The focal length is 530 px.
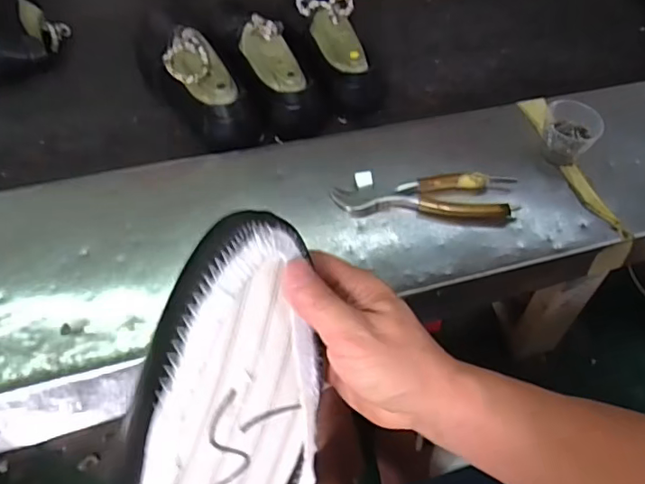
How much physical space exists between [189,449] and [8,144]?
1.813ft

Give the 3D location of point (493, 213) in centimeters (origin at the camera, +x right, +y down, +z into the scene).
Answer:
(18.0, -2.9, 53.2)

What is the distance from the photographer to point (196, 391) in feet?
0.960

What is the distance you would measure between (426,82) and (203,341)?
1.794 ft

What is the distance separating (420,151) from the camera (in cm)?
59.7

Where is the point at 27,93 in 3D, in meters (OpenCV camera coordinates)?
(-0.373, -0.193, 0.760)

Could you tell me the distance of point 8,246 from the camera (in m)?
0.560

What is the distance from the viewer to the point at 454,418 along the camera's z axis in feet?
0.985

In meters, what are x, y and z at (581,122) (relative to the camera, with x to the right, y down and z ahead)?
(0.292, -0.135, 0.559)

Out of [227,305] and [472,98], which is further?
[472,98]

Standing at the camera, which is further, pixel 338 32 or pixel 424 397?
pixel 338 32

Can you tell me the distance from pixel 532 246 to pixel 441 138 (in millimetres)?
173

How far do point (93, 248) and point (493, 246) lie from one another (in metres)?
0.390

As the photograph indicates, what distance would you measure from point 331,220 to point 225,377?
28.0cm

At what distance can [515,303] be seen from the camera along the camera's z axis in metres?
1.147

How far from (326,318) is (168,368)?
0.084 metres

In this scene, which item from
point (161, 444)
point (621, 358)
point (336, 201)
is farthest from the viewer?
point (621, 358)

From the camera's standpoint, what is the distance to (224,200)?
578mm

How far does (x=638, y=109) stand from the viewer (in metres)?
0.613

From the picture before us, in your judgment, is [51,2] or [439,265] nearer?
[439,265]

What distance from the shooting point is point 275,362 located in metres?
0.313

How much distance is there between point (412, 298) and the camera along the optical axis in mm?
1308

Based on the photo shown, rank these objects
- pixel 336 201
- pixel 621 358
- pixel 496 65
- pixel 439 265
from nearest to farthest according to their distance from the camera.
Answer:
pixel 439 265 < pixel 336 201 < pixel 496 65 < pixel 621 358
